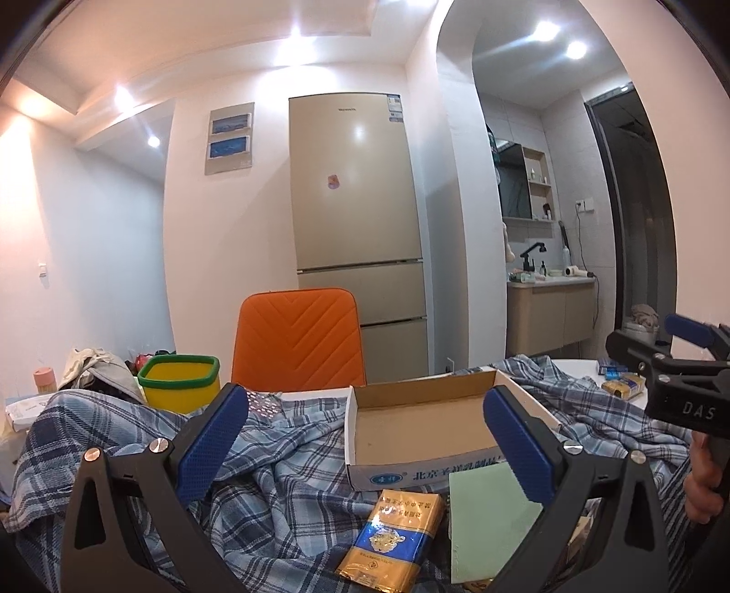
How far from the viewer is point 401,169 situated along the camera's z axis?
109.0cm

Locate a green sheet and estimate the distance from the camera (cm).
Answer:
[493, 524], 13.6 cm

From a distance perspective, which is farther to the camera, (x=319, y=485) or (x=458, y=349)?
(x=458, y=349)

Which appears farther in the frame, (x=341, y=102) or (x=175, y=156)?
(x=175, y=156)

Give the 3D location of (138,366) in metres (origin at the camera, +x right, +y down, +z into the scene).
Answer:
(-2.208, 0.603, 2.044)

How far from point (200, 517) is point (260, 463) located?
9.3 cm

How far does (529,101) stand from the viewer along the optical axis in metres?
1.560

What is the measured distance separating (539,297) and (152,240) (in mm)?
3865

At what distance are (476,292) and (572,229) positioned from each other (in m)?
1.259

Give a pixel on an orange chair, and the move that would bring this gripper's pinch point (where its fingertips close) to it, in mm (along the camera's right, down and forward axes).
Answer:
(296, 338), offset (-173, 52, 575)

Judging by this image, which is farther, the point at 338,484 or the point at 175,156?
the point at 175,156

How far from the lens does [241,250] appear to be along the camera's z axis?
1.504 metres

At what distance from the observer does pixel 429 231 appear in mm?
1643

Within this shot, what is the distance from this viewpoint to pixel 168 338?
114.45 inches

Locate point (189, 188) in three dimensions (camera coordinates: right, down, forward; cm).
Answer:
(-109.0, -72.9, 139.9)

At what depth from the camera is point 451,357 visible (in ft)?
4.971

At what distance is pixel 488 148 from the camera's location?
1.204 meters

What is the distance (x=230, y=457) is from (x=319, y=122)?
1.217m

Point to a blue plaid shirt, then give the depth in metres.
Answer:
[283, 484], 0.234 metres

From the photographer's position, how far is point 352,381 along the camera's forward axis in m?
0.656
